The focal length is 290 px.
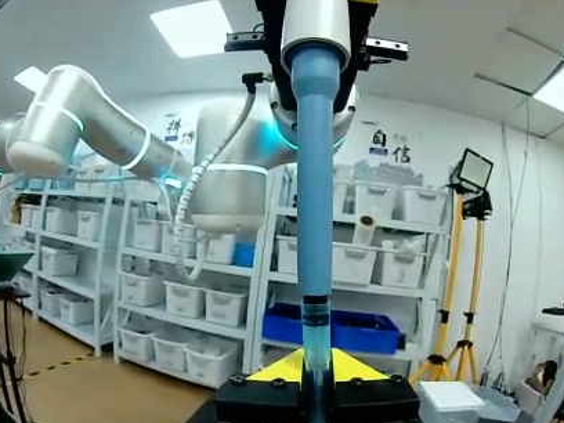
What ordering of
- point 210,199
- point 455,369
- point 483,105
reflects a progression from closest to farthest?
1. point 210,199
2. point 455,369
3. point 483,105

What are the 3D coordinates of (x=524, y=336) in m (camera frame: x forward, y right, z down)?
(1.775, 2.182, 1.088)

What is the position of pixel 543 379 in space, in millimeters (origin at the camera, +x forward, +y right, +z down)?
(934, 1475, 925)

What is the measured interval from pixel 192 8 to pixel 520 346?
3.841m

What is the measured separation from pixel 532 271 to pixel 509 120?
4.861 feet

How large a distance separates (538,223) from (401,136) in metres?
1.595

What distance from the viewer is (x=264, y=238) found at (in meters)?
1.851

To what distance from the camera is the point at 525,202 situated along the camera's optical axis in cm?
203.0

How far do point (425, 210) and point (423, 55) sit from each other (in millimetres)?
1200

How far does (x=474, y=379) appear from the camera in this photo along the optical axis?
4.891 ft

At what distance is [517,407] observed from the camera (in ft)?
1.081

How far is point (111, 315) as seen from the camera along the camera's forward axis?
7.314 ft

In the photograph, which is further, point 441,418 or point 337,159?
point 337,159

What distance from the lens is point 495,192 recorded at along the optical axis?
6.898ft

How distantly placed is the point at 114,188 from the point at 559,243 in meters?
4.135

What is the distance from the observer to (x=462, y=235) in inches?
81.60

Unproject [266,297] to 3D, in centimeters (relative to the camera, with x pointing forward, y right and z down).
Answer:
(179.4, -10.8, 54.3)

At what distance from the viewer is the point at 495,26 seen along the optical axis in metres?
1.223

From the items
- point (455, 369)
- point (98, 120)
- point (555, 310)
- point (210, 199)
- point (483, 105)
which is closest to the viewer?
point (210, 199)

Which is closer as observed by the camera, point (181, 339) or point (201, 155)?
point (201, 155)

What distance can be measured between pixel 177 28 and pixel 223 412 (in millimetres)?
2444

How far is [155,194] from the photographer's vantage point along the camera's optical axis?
2085 millimetres

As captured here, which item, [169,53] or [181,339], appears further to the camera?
[169,53]
